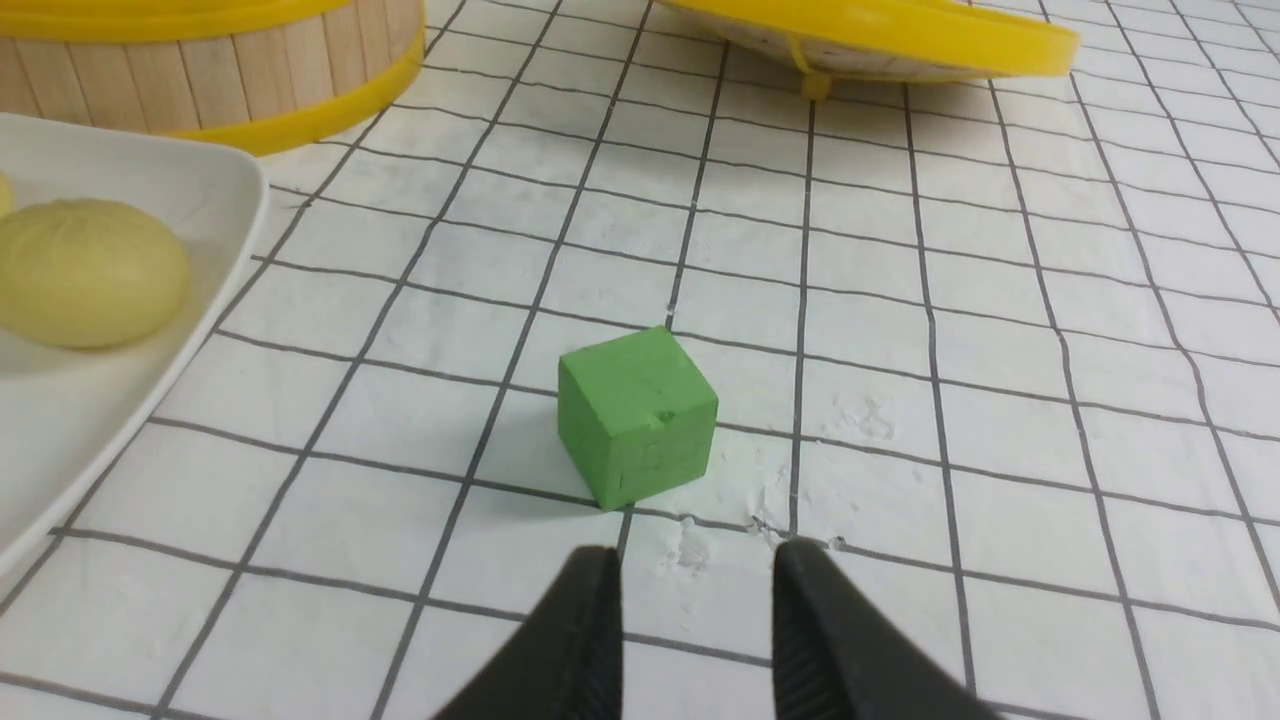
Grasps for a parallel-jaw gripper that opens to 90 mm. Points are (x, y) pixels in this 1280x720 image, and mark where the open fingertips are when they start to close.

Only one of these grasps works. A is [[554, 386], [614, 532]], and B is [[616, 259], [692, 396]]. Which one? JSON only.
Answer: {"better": "A", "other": "finger_hits_object"}

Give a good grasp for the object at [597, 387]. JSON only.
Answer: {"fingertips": [[524, 383], [701, 533]]}

